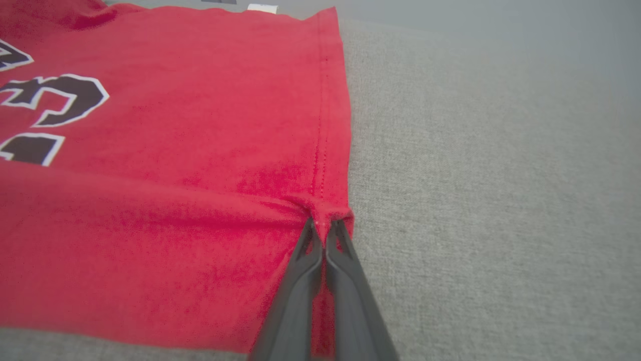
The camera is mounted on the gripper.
Could you work out the distance between pixel 264,86 and pixel 198,107, in metres? Just the number.
Answer: 0.041
Pixel 198,107 is less than 0.25 metres from camera, true? Return a boolean.
Answer: true
Find the distance between pixel 589,297 and the camera. Answer in metres. Just the number.
Answer: 0.099
Find the distance between pixel 264,86 and the camera. Answer in metres. Just the number.
Answer: 0.153
Give me the range from the camera to pixel 530,281. Answer in metres. Just the number.
Answer: 0.101
distance camera pixel 577,110
Answer in metres. Just the number.
Answer: 0.175
